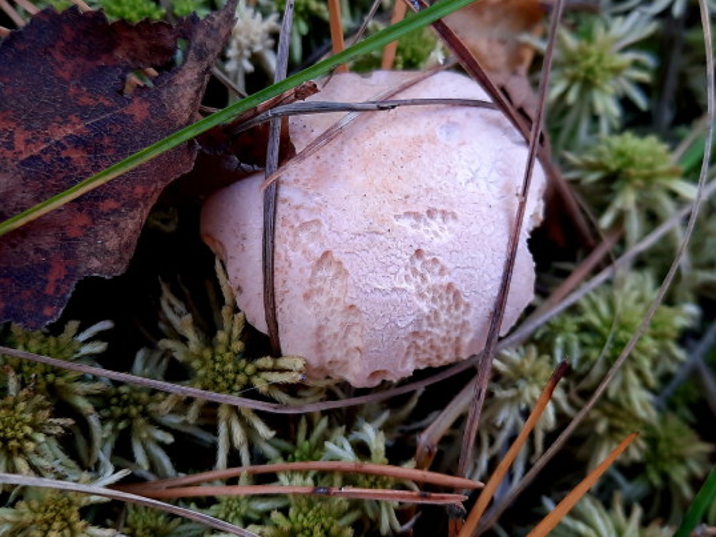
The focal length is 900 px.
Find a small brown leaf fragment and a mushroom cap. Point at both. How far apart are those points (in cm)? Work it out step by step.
Small brown leaf fragment: pixel (36, 159), depth: about 11.2 cm
Mushroom cap: pixel (386, 232), depth: about 11.8 cm
Difference across the image: about 4.4 cm
Depth difference = 11.8 - 11.2 = 0.6 cm
Straight-line distance = sqrt(difference across the image^2 + depth difference^2) = sqrt(4.4^2 + 0.6^2) = 4.4 cm
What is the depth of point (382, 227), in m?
0.118
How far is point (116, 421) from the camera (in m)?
0.123
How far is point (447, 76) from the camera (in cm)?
13.6
